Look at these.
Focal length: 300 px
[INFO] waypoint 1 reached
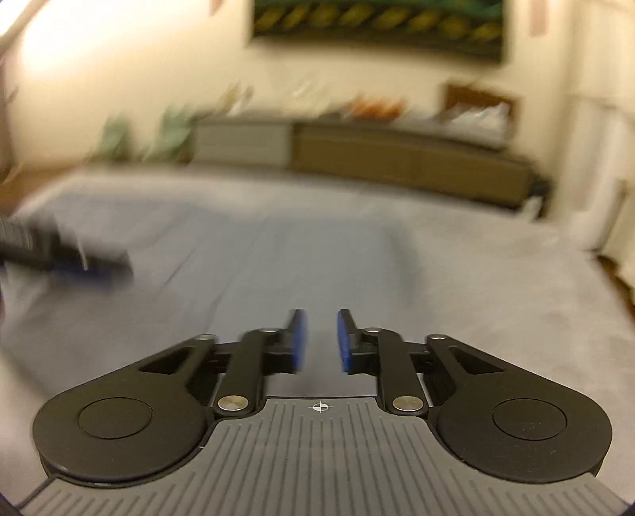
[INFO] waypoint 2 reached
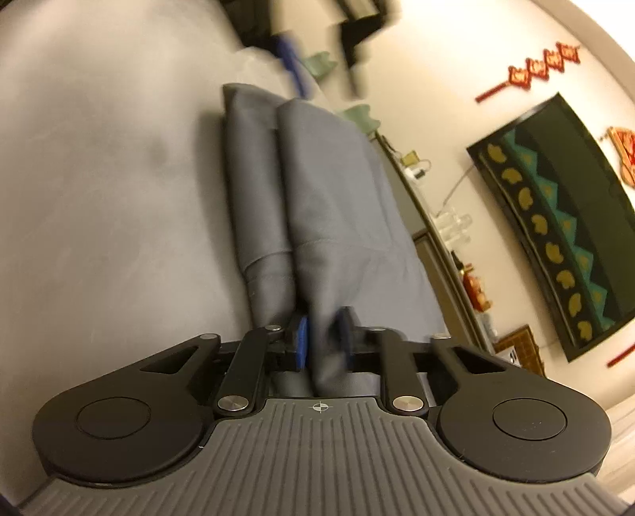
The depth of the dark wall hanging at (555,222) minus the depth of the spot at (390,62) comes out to -0.65 meters.
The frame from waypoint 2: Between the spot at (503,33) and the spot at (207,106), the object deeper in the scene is the spot at (503,33).
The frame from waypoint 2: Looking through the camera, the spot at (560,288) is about 1.21 meters away.
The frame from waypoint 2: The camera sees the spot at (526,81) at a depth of 1.37 meters.
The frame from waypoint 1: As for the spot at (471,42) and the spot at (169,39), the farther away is the spot at (169,39).
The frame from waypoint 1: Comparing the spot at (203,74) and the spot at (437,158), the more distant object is the spot at (203,74).
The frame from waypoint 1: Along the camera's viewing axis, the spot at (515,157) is 1.11 meters out.
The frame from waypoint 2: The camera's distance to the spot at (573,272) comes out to 1.16 meters.
